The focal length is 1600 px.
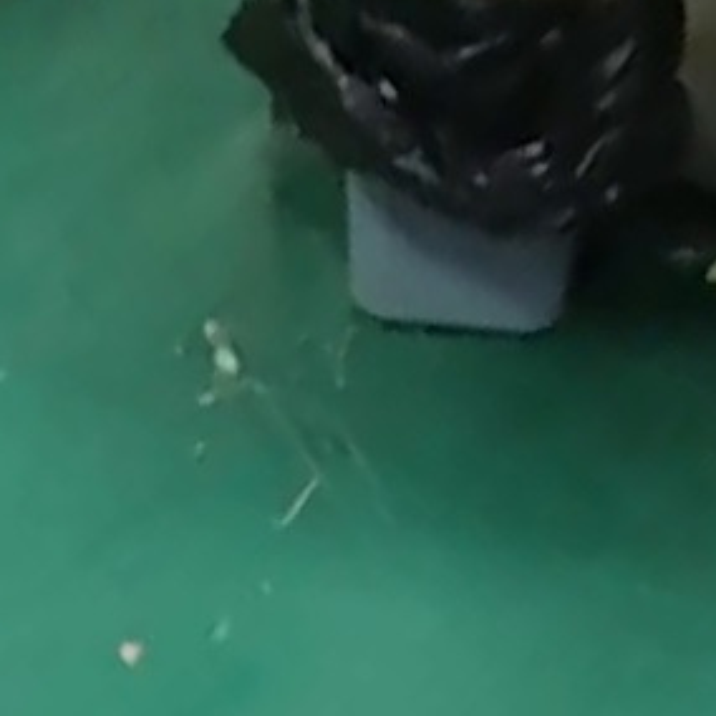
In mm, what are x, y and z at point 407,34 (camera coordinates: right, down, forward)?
(40, -277, 1421)

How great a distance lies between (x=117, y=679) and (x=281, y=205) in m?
0.751

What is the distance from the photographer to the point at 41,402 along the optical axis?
1509 millimetres

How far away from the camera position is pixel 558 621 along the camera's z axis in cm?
134.1

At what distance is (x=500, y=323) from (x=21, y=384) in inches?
18.66

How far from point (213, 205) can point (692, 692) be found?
887mm

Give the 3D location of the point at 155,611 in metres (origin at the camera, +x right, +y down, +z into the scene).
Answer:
(-0.174, 0.217, 1.356)

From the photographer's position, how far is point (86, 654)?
132.2 cm

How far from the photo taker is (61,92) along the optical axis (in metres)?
2.077

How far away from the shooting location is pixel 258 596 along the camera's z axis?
1.359m

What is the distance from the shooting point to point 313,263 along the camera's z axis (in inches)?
73.85

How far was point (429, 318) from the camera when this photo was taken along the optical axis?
163.4 cm

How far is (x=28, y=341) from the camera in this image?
1.540 metres

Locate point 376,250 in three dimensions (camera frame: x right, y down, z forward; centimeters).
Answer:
(1.7, -10.4, 160.0)

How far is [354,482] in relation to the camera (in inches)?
59.04

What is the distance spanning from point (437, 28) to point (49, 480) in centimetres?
52.8
